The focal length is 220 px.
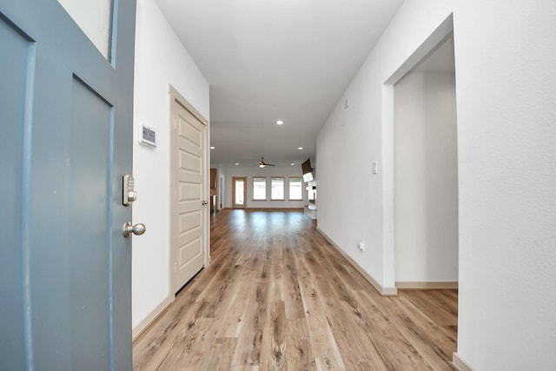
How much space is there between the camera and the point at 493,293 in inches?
42.6

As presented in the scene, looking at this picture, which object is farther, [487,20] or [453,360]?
[453,360]

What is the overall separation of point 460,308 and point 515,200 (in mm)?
714

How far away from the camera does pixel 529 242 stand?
93cm

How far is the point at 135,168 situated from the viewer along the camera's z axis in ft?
5.18

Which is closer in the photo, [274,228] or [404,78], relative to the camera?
[404,78]

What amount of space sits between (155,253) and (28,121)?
1635 millimetres

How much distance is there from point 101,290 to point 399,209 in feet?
8.49

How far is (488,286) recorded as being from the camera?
1.11 meters

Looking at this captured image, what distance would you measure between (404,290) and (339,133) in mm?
2572

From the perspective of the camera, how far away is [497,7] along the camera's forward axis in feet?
3.45

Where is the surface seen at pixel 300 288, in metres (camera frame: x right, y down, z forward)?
(0.24, 1.12, 2.41)

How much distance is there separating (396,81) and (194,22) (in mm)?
2040

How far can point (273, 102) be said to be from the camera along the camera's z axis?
3.93 metres

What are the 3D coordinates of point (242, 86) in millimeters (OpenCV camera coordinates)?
(-529, -1490, 3318)

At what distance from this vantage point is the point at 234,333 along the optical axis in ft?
5.33

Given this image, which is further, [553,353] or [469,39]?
[469,39]

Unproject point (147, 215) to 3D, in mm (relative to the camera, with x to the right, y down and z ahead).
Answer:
(-1026, 239, 1730)

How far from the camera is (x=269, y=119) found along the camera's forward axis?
480 centimetres

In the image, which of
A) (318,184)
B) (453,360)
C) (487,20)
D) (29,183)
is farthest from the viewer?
(318,184)

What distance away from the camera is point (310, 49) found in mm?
2443

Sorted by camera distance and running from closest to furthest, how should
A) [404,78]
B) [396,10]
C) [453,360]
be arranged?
[453,360] < [396,10] < [404,78]

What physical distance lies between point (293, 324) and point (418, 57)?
2.40 meters
